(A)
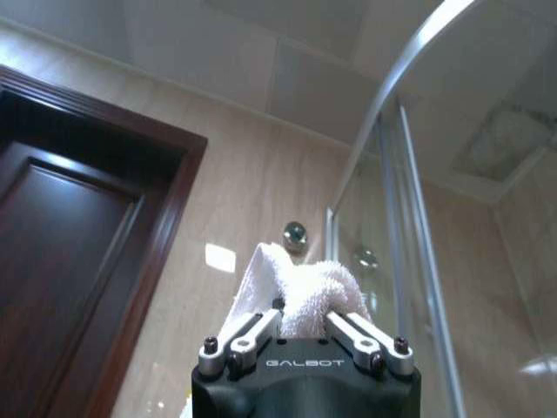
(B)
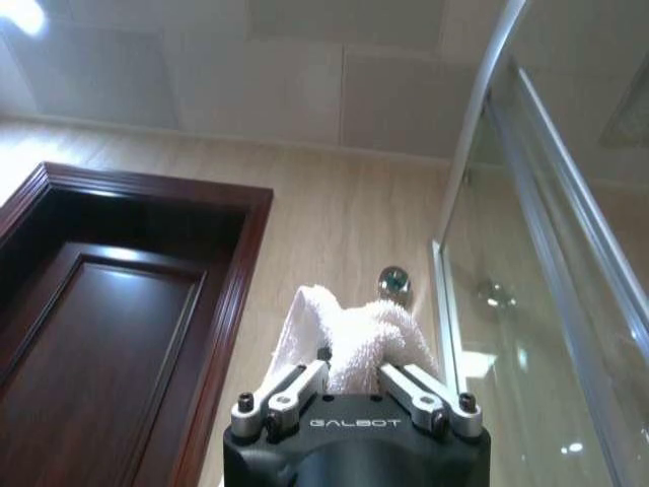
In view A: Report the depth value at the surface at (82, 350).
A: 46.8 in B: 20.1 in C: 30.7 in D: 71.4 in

C

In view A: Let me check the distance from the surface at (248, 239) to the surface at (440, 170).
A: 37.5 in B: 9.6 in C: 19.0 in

A

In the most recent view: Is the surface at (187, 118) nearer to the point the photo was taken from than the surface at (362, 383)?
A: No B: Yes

A

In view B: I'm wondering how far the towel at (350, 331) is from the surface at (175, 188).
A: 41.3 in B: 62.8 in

A

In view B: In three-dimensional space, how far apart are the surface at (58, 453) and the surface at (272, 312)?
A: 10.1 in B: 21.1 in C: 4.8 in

B

